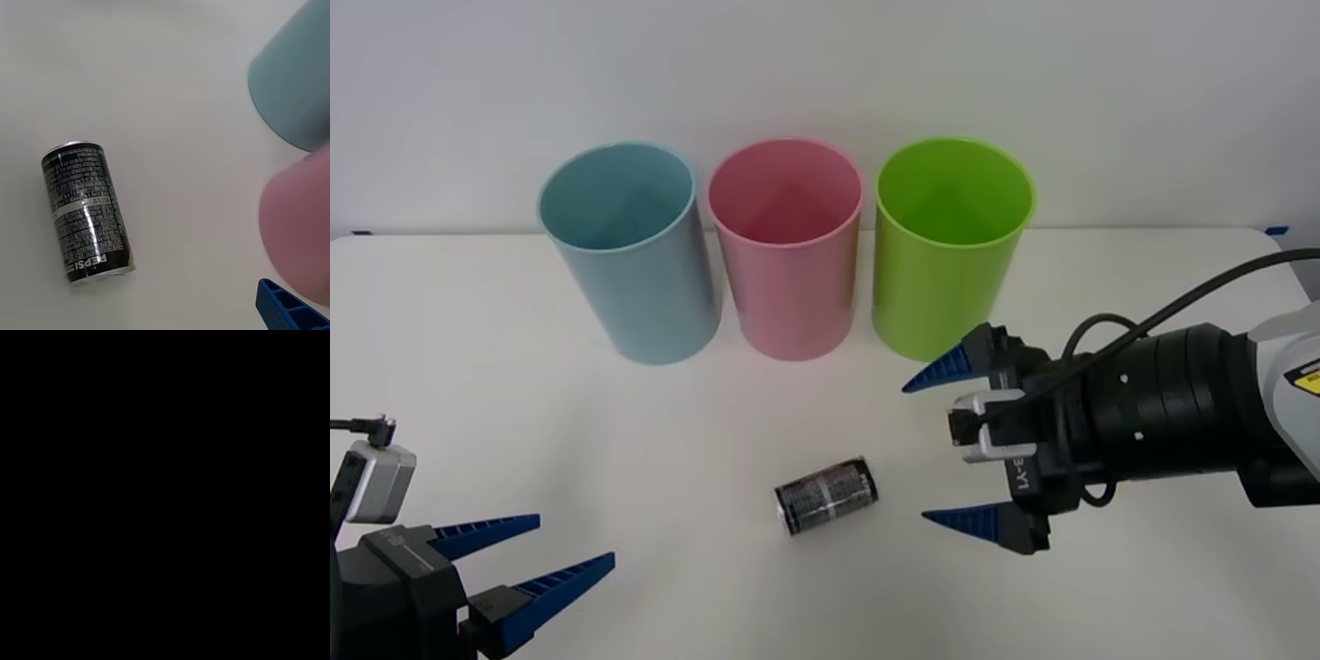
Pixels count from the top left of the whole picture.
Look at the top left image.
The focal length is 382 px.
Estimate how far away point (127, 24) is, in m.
0.422
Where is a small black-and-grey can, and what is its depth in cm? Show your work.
Position in the image: (86, 213)
Endpoints: (70, 143), (101, 275)
Apparent size = √((101 - 70)² + (275 - 143)²) = 136 px
Actual size ≈ 10.1 cm
Depth = focal length × actual size / apparent size = 382 × 10.1 / 136 = 28.4 cm
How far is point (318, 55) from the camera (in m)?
0.358
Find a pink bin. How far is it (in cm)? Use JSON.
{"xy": [314, 221], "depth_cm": 31.7}
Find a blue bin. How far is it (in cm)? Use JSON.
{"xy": [310, 66], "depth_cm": 36.9}
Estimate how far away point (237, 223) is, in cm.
37.2
